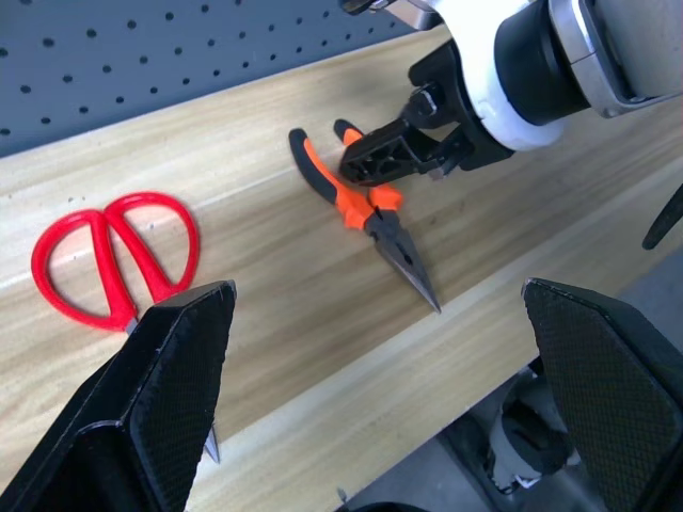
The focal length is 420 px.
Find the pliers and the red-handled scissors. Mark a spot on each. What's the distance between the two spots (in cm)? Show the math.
Pliers: pixel (370, 213), depth ≈ 27.8 cm
Red-handled scissors: pixel (122, 319), depth ≈ 23.2 cm
Difference across the image ≈ 15.5 cm
Depth difference = 27.8 - 23.2 = 4.6 cm
Total distance = sqrt(difference across the image^2 + depth difference^2) = sqrt(15.5^2 + 4.6^2) = 16.2 cm
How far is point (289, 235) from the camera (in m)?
0.280
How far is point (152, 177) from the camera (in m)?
0.291
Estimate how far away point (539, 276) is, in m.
0.287
